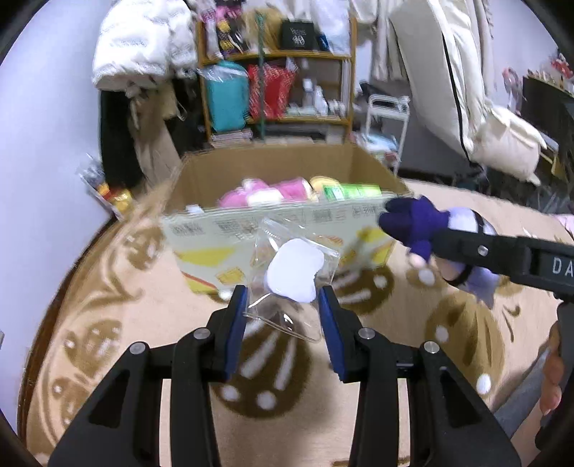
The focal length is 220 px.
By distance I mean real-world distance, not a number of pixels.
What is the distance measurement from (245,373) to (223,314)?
0.404ft

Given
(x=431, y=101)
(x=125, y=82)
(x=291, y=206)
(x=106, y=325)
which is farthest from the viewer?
(x=431, y=101)

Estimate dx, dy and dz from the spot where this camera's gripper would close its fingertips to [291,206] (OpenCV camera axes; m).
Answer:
(0.006, -0.057, 0.046)

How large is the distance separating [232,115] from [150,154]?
42.5 centimetres

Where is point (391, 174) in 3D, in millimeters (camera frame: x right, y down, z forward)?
(129, -72, 235)

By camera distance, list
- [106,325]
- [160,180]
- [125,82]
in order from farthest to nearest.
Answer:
[160,180], [125,82], [106,325]

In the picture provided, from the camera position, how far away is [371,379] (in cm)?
5.3

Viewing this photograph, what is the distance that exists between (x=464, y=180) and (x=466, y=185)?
3.1cm

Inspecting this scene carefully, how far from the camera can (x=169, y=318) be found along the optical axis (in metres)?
0.211

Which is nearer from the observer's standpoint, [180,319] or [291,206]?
[291,206]

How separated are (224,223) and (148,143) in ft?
3.128

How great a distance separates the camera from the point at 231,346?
0.253 feet

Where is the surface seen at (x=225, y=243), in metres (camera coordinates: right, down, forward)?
(-0.052, 0.008, 0.192)

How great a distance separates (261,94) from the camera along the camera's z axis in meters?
0.812

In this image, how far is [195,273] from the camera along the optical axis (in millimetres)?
213

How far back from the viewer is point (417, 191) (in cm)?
43.2

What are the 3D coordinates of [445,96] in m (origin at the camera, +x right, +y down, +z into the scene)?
(0.626, -0.535, 0.561)

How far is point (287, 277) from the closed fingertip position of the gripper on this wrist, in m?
0.019

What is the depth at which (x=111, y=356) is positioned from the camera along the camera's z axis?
164 mm

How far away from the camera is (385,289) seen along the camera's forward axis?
0.244 m

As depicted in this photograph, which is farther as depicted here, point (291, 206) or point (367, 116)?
point (367, 116)

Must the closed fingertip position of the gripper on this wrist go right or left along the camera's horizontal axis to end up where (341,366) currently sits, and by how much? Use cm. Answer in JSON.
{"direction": "right", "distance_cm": 2.1}

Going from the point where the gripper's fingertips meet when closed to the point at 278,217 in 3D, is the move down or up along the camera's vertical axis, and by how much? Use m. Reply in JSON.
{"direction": "up", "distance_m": 0.048}

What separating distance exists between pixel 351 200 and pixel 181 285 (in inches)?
8.46

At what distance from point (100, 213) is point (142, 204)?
79.8 cm

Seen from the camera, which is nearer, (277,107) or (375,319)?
(375,319)

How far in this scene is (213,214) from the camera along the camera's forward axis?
168 millimetres
